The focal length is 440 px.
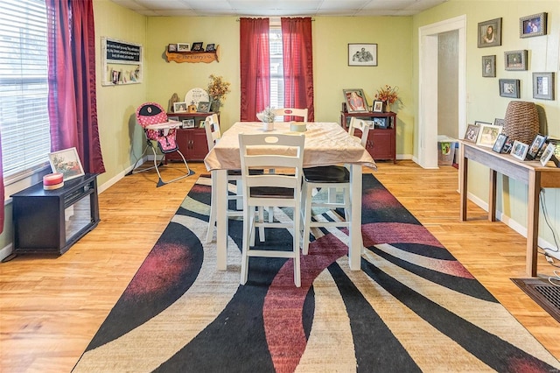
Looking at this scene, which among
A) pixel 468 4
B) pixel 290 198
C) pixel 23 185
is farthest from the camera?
pixel 468 4

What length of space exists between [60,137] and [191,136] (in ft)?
9.66

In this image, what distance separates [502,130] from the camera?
3564 mm

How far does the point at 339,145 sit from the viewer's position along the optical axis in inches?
118

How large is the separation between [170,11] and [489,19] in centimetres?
432

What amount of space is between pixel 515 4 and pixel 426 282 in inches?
101

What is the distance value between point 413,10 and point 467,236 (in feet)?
13.1

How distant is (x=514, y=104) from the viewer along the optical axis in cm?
345

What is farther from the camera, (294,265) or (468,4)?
(468,4)

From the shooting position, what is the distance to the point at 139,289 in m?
2.75

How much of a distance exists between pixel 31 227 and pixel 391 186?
12.7ft

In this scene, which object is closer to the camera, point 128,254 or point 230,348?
point 230,348

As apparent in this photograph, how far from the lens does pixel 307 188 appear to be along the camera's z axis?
10.4 feet

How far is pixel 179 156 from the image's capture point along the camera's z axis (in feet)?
22.5

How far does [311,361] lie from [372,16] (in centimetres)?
606

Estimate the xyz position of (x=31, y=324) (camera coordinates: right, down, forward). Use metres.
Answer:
(-1.32, 0.73, 2.37)

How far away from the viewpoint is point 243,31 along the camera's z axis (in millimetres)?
6824

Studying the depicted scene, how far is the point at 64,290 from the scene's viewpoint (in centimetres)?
275

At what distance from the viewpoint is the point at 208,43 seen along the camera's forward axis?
6.96 m

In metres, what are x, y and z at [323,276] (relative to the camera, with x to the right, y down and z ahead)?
(0.29, 0.59, 2.94)

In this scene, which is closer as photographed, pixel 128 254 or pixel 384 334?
pixel 384 334

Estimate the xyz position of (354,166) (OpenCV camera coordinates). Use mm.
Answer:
(497, -131, 2949)

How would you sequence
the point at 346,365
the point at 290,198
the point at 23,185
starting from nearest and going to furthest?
the point at 346,365 < the point at 290,198 < the point at 23,185
